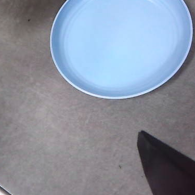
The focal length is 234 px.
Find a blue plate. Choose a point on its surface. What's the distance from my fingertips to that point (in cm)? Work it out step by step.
Where the fingertips would meet: at (66, 139), depth ~ 12.3 cm
Blue plate: at (121, 34), depth ~ 35.8 cm
Forward = object depth - fingertip depth = 35.8 - 12.3 = 23.5 cm
Right of the fingertips ~ 8.6 cm
Down from the fingertips ~ -10.4 cm
Total distance = sqrt(forward**2 + right**2 + down**2) = sqrt(23.5**2 + 8.6**2 + (-10.4)**2) = 27.1 cm
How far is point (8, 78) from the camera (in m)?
0.393
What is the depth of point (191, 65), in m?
0.321
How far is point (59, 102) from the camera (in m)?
0.357
